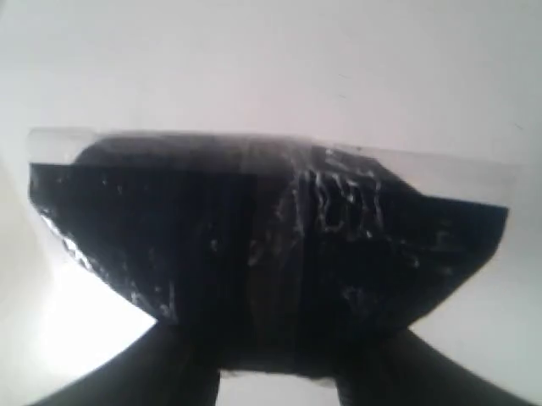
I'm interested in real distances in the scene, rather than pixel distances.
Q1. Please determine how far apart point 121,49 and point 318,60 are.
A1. about 25.8 cm

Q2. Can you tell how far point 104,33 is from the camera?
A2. about 49.7 cm

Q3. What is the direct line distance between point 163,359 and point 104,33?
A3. about 50.5 cm

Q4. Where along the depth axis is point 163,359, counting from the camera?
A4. about 7.2 cm

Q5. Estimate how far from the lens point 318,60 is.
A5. about 34.3 cm

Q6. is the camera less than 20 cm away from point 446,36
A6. no

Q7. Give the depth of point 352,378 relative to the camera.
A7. about 7.4 cm

